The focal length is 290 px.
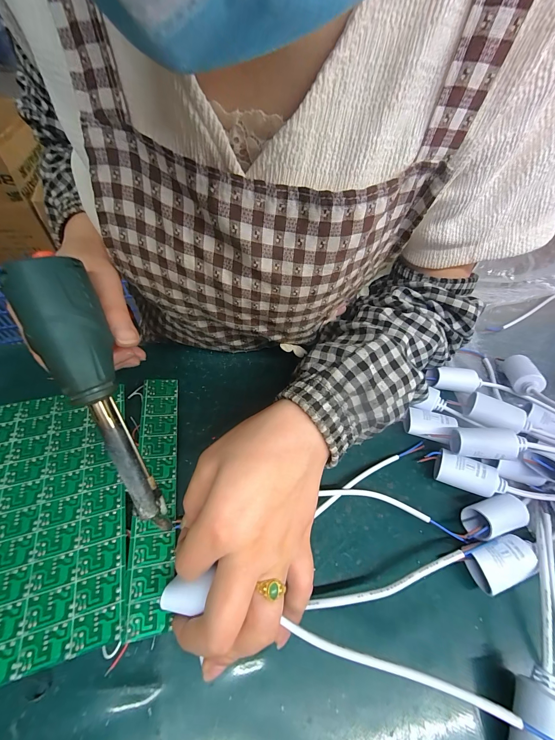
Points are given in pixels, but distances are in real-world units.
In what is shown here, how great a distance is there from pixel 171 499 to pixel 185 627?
3.31 inches

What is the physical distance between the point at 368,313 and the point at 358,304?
0.038 metres

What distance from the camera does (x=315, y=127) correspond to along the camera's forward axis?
15.2 centimetres

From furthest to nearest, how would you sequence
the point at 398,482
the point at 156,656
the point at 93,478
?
1. the point at 398,482
2. the point at 93,478
3. the point at 156,656

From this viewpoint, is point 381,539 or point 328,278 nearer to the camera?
point 328,278

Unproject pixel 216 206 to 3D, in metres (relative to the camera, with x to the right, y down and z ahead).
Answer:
(-0.036, -0.095, 0.168)

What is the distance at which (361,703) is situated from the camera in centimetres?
17.8

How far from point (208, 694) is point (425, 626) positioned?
0.148 metres

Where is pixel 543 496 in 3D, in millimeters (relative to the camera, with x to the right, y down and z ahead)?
(216, 103, 234)

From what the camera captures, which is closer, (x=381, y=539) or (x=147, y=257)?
(x=147, y=257)

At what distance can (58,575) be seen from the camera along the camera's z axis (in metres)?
0.190

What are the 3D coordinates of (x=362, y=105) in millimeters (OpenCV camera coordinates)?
(44, -137, 149)

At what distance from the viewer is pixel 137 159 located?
16.9cm

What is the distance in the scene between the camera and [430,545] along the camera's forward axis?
23.0 centimetres

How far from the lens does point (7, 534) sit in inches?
7.86

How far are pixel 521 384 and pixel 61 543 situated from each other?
0.422m

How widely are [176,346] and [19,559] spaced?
0.207m

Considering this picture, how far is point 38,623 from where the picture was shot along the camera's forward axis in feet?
0.575

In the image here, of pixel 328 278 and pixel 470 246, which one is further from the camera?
pixel 470 246

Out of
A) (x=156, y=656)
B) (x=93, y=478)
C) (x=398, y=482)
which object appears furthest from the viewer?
(x=398, y=482)

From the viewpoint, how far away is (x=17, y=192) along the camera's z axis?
1.000m

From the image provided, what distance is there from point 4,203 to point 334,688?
59.73 inches

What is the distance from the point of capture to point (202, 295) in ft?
0.696
